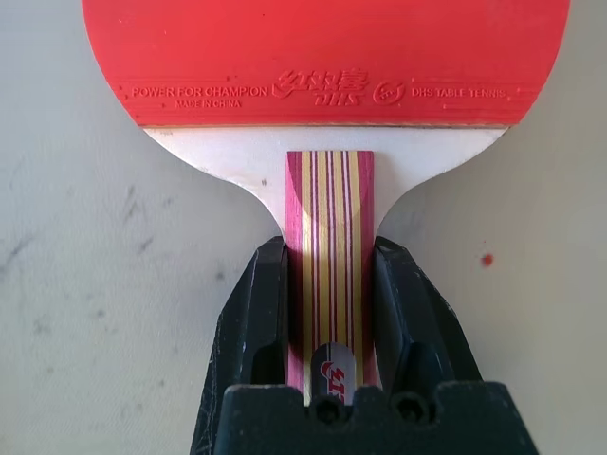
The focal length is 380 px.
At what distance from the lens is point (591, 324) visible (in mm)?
134

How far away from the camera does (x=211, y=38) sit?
0.10m

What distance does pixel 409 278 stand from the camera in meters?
0.10

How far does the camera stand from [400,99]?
10.6 cm

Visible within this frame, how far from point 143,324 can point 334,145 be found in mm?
82

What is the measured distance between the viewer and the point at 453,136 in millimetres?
110

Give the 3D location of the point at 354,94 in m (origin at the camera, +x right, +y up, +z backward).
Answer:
(0.016, 0.037, -0.105)

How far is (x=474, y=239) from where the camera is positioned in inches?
5.28

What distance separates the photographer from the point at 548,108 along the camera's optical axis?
0.14 m

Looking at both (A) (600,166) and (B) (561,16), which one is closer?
(B) (561,16)

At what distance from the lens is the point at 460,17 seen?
0.325 feet

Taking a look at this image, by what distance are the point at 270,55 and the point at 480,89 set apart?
0.06 m

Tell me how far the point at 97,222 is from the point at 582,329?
0.568 ft

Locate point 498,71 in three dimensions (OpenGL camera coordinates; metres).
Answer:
(0.056, 0.043, -0.104)

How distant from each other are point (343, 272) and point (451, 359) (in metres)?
0.04

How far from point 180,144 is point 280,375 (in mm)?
70

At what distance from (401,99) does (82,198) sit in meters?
0.10

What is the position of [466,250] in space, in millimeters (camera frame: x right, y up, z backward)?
(60, -9, -133)

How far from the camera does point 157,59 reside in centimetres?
10.3
